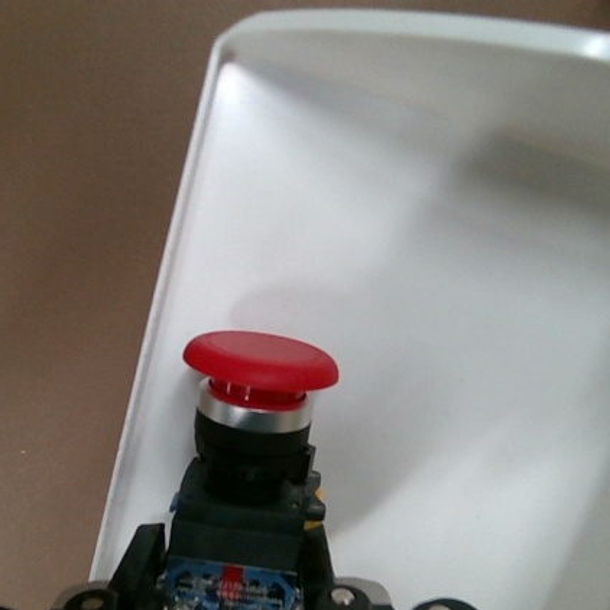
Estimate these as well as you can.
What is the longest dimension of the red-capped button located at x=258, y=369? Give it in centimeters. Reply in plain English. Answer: The estimated length of the red-capped button located at x=258, y=369 is 3.6 centimeters.
